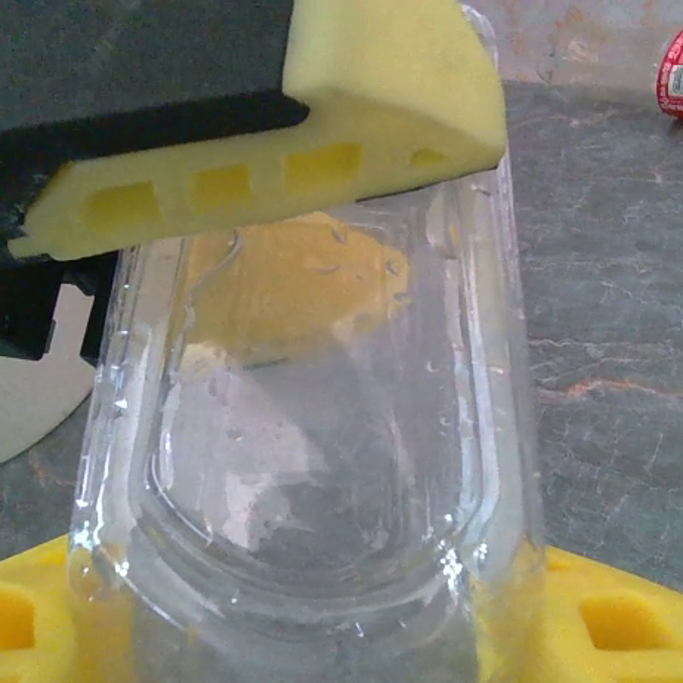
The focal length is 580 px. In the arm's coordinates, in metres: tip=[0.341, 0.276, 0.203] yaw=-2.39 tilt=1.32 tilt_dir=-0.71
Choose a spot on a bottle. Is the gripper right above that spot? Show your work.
Bottle: at (308, 473)
Spot straight below the gripper: (315, 567)
Offset right in the image ≈ 0.010 m
Offset up in the image ≈ -0.001 m
Image right, in the arm's axes = (cos(yaw), sin(yaw)) = (cos(-2.39), sin(-2.39)) = (-0.731, -0.683)
Image up, in the arm's axes = (-sin(yaw), cos(yaw)) = (0.683, -0.731)
Move = offset right × image right + offset up × image up = 0.010 × (-0.731, -0.683) + (-0.001) × (0.683, -0.731) = (-0.008, -0.006) m
Target = tip + move = (0.341, 0.276) + (-0.008, -0.006) = (0.333, 0.270) m
Distance to move = √((-0.008)² + (-0.006)²) = 0.010 m
Lined up (within 0.02 m)? 0.010 < 0.02, so yes
